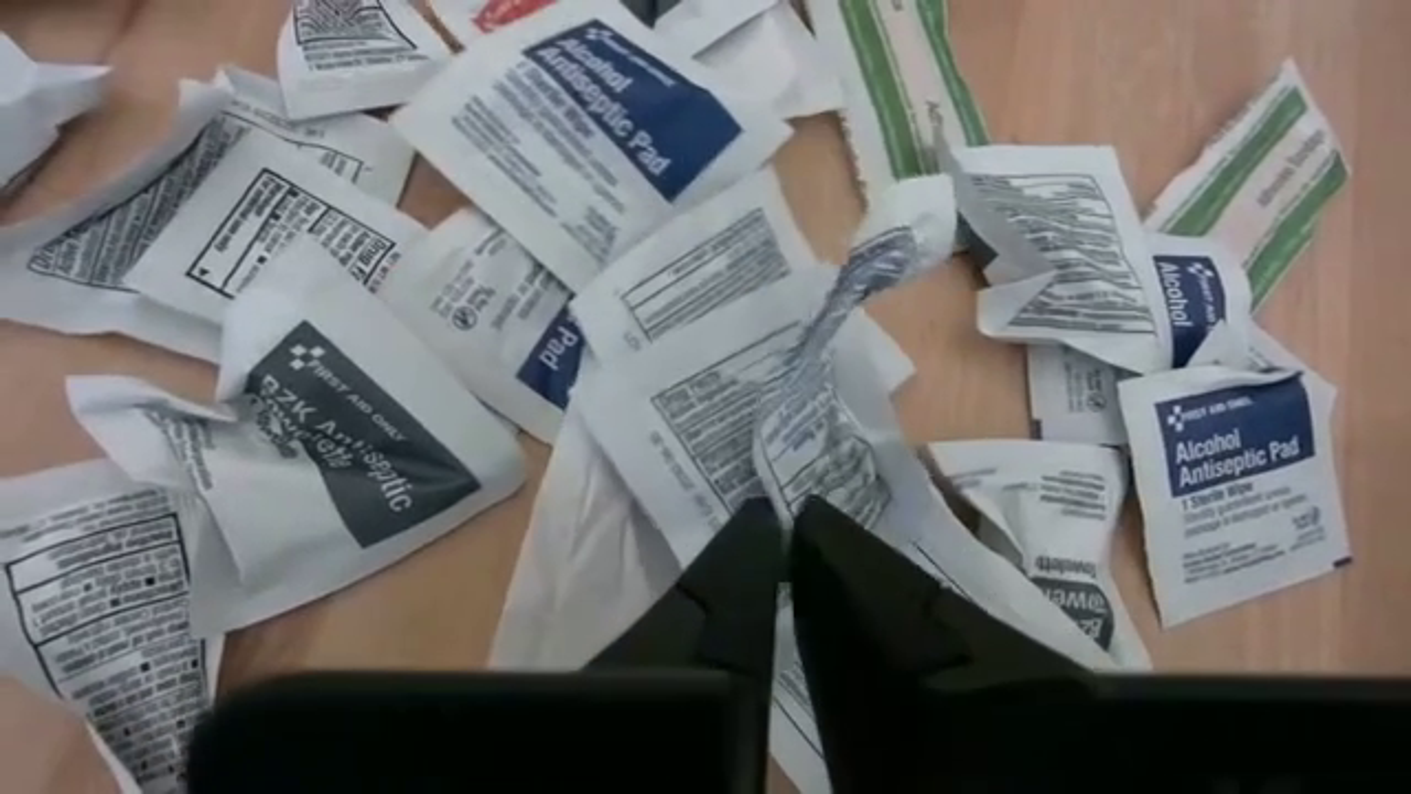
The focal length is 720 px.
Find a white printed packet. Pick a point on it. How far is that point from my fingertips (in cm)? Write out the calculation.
Where the fingertips would meet: pixel (781, 524), depth ≈ 10.9 cm
White printed packet: pixel (345, 431), depth ≈ 10.9 cm
Ahead = object depth − fingertip depth = 10.9 − 10.9 = 0.0 cm
Right of the fingertips ≈ -6.6 cm
Down from the fingertips ≈ -1.4 cm
Distance = √(ahead² + right² + down²) = √(0.0² + (-6.6)² + (-1.4)²) = 6.7 cm
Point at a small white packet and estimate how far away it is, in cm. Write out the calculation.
Position in the image: (477, 298)
Opposite edges: (421, 241), (569, 389)
Span in pixels = √((569 − 421)² + (389 − 241)²) = 209 px
True span ≈ 3.5 cm
Distance from the camera = focal length × true span ÷ span in pixels = 720 × 3.5 ÷ 209 = 12.1 cm
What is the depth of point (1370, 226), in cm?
17.3
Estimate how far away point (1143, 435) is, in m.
0.136
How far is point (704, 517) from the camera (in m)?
0.116
